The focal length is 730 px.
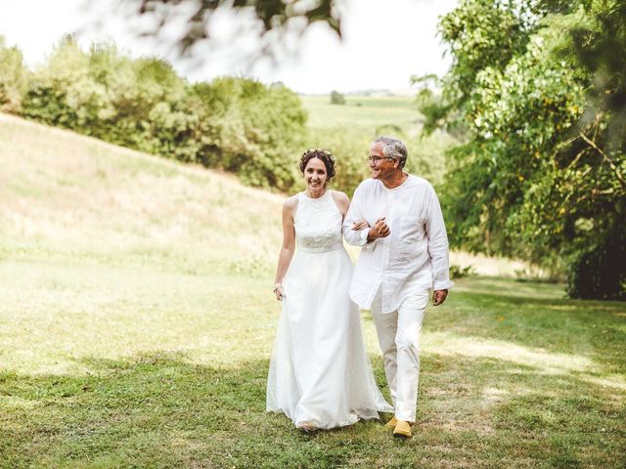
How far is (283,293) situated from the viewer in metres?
6.00

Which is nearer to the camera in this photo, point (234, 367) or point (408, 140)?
point (234, 367)

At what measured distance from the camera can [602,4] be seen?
4.79 metres

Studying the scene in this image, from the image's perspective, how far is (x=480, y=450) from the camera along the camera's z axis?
16.9ft

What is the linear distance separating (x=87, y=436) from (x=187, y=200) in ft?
85.3

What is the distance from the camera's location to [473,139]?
717 inches

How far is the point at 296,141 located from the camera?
48000 millimetres

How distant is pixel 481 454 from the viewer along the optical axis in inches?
199

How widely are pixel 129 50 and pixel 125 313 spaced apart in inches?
362

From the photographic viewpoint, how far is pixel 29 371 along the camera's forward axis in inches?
292

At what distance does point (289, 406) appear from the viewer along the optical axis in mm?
5871

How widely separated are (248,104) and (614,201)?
12.9m

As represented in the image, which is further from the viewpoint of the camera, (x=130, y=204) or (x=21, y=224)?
(x=130, y=204)

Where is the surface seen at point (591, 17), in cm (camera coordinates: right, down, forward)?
(186, -146, 486)

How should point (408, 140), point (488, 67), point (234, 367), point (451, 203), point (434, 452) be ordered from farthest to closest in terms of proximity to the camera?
point (408, 140)
point (451, 203)
point (488, 67)
point (234, 367)
point (434, 452)

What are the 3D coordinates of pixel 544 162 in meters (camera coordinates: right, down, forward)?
(4.50, -1.40, 14.16)

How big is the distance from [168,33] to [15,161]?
28.2m

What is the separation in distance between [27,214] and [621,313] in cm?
1816

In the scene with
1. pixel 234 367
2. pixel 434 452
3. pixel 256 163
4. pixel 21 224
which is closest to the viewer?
pixel 434 452

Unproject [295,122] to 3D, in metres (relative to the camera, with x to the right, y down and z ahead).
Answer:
(-1.12, -7.32, 47.56)

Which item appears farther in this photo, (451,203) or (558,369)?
(451,203)

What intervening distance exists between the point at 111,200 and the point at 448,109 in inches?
567

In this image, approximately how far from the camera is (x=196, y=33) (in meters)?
3.39
